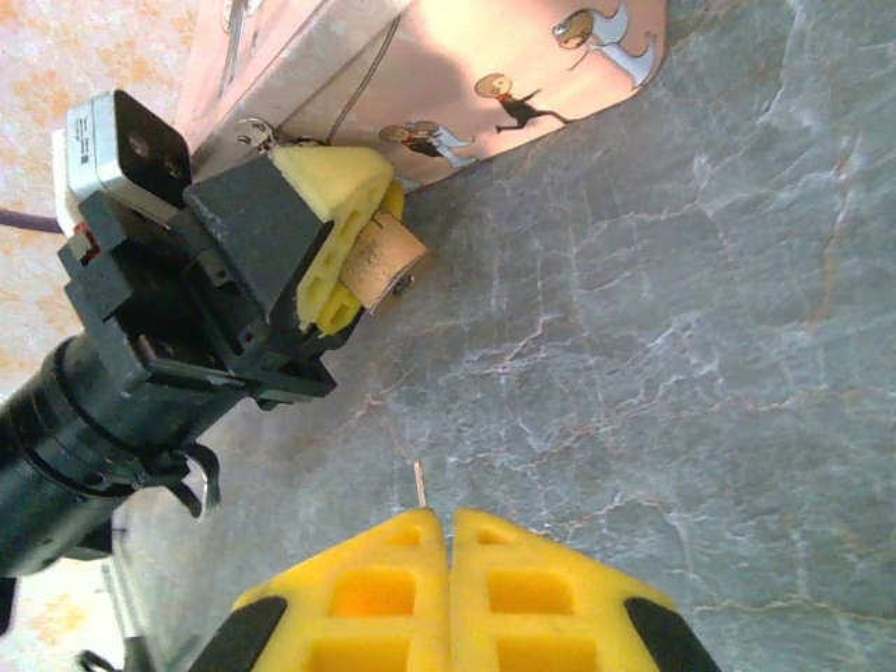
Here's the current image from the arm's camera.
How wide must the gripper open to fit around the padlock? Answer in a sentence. The true width of the padlock is 2.8 cm.
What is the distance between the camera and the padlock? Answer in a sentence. The distance from the camera to the padlock is 18.6 cm.
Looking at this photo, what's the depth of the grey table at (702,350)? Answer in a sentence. Judging by eye, the grey table is 13.3 cm from the camera.
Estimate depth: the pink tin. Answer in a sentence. The camera is separated from the pink tin by 15.9 cm.
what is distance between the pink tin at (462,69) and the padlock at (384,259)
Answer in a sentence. Taking depth into account, the pink tin and the padlock are 6.4 cm apart.
